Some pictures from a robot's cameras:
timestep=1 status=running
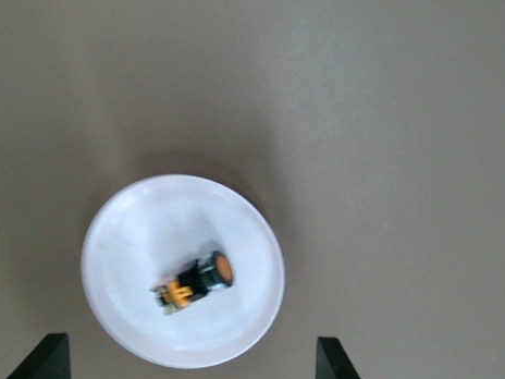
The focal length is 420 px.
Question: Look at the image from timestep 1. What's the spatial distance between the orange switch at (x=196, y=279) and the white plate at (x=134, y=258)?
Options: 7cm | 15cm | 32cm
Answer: 7cm

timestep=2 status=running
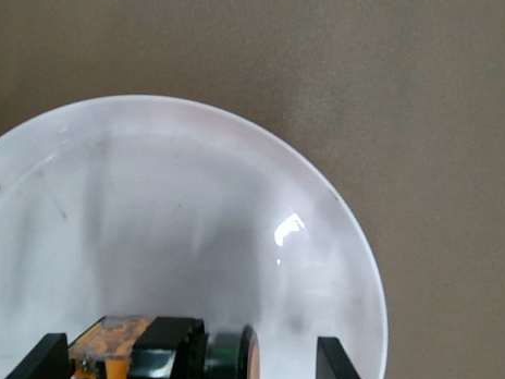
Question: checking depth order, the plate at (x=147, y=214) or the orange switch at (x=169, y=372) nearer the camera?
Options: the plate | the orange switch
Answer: the orange switch

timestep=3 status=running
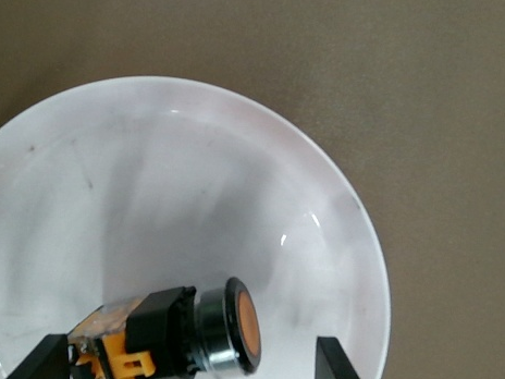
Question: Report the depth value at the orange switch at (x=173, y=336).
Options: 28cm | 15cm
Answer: 15cm

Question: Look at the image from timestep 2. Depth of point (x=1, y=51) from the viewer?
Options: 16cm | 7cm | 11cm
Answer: 16cm

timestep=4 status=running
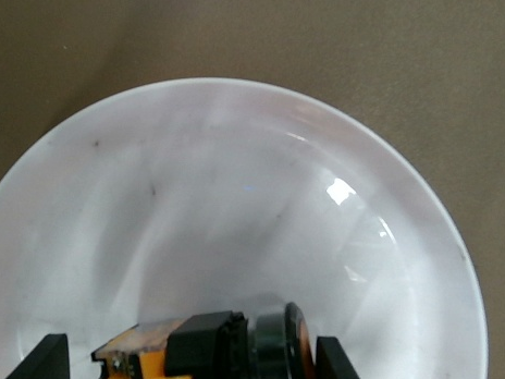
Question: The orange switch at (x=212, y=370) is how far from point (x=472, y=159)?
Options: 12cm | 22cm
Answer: 12cm

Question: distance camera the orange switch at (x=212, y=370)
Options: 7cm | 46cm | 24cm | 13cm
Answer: 13cm

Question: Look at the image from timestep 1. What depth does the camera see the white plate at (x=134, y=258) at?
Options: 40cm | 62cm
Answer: 40cm

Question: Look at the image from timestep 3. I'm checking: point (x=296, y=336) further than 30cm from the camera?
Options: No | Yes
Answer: No

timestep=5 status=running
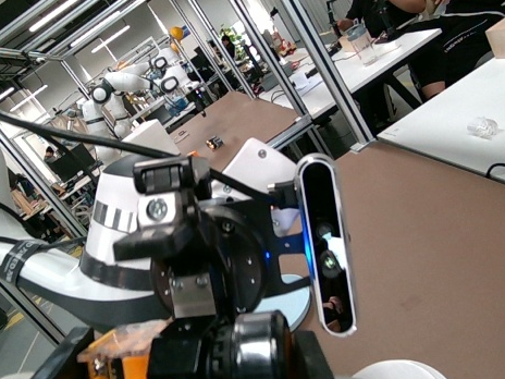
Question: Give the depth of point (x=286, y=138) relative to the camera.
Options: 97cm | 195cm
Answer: 195cm

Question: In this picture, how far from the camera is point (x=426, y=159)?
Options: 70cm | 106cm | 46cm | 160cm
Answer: 106cm

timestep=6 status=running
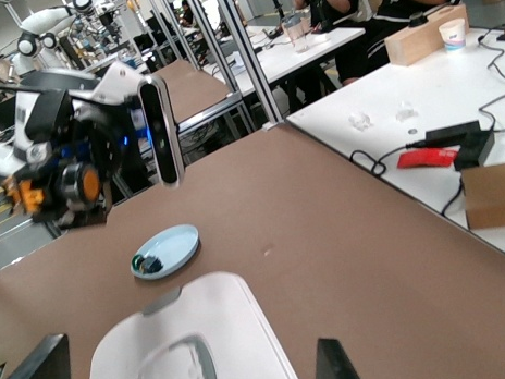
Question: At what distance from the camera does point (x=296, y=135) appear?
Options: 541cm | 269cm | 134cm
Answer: 134cm

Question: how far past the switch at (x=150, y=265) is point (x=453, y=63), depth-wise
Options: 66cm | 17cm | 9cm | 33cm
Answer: 33cm

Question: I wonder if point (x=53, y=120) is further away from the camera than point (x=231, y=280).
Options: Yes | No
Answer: No

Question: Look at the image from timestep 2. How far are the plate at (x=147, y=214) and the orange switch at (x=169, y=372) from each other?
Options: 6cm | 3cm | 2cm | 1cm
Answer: 6cm

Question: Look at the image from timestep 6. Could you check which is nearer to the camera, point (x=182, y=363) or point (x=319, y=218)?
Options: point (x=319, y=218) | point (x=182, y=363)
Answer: point (x=182, y=363)

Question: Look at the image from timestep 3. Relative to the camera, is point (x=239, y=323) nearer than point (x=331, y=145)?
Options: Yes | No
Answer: Yes

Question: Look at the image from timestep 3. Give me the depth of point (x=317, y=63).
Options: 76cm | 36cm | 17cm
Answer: 17cm

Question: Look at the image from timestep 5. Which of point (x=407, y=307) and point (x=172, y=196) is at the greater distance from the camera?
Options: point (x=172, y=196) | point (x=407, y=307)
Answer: point (x=407, y=307)

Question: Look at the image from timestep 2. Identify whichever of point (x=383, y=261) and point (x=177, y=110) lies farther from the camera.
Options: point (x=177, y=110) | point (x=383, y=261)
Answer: point (x=383, y=261)

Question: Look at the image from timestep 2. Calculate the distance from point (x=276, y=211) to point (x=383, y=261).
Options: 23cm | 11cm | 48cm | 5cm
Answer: 5cm

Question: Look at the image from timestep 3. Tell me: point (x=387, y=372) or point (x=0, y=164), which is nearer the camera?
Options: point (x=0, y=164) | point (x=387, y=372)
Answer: point (x=0, y=164)

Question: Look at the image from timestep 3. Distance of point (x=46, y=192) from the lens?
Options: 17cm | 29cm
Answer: 17cm

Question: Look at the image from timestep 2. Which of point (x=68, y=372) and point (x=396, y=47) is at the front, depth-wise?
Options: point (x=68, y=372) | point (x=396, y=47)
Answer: point (x=68, y=372)

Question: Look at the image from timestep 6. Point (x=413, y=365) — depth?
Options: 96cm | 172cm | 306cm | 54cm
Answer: 54cm

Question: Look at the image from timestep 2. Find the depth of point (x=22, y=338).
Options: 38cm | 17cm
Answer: 17cm

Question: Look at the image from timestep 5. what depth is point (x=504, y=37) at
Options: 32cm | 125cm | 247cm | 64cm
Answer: 125cm

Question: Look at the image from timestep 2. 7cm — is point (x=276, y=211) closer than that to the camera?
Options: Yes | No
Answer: No

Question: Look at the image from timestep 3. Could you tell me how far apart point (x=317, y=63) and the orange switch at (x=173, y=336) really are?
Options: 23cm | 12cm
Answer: 12cm

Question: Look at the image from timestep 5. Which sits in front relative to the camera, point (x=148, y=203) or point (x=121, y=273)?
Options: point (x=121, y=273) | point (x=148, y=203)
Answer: point (x=148, y=203)

